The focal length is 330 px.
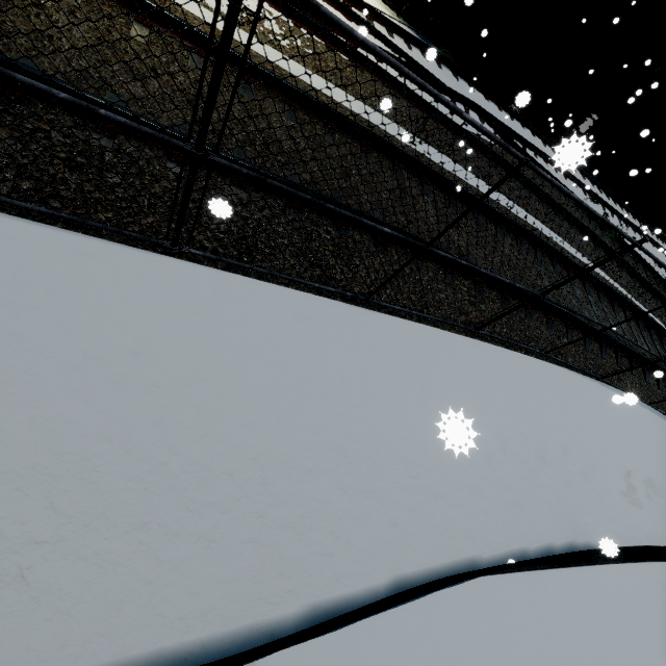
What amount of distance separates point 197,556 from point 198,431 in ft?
2.62

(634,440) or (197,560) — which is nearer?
(197,560)

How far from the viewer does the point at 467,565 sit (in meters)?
3.47

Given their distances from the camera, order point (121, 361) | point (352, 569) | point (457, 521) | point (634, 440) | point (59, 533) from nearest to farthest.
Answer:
point (59, 533) < point (121, 361) < point (352, 569) < point (457, 521) < point (634, 440)

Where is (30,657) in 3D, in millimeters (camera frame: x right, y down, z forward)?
(-1597, 1712, 1759)

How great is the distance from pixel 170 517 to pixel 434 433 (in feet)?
8.72

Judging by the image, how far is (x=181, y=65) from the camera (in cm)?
402

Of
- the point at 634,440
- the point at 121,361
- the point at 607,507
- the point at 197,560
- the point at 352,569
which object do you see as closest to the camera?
the point at 197,560

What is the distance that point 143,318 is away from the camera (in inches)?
103

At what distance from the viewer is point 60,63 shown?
312cm

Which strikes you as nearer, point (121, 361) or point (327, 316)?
point (121, 361)

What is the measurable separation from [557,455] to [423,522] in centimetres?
277

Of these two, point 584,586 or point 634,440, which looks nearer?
point 584,586

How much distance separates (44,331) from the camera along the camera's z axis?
224 cm

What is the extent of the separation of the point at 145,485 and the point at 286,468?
99 centimetres

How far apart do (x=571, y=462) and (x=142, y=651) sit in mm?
5448

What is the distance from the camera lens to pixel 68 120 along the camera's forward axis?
2.87 metres

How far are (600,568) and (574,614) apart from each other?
87 cm

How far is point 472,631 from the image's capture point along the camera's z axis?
2719 millimetres

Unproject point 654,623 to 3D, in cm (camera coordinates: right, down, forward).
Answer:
(382, 346, 396)

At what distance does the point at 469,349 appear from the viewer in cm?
479

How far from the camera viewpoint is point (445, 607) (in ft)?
8.82

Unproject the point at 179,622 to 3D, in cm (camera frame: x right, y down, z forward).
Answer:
(-97, 183, 211)
